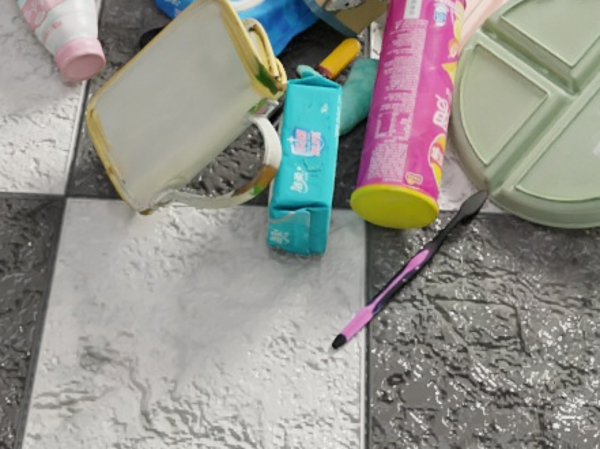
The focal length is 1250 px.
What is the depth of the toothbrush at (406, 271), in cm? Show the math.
Edges: (331, 346), (486, 193)
True size across the line of sight: about 17.5 cm
Size in pixels = sqrt((486 - 331)^2 + (346 - 193)^2) = 218 px
Depth = focal length * true size / size in pixels = 1250 * 17.5 / 218 = 100.3 cm
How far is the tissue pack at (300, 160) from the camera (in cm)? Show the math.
Edges: (313, 69), (286, 253)
True size across the line of sight: about 14.9 cm
Size in pixels = sqrt((313 - 286)^2 + (253 - 69)^2) = 186 px
Depth = focal length * true size / size in pixels = 1250 * 14.9 / 186 = 100.1 cm
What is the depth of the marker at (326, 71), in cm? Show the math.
Edges: (342, 40), (341, 134)
True size across the line of sight: about 8.4 cm
Size in pixels = sqrt((342 - 341)^2 + (134 - 40)^2) = 94 px
Depth = focal length * true size / size in pixels = 1250 * 8.4 / 94 = 111.7 cm
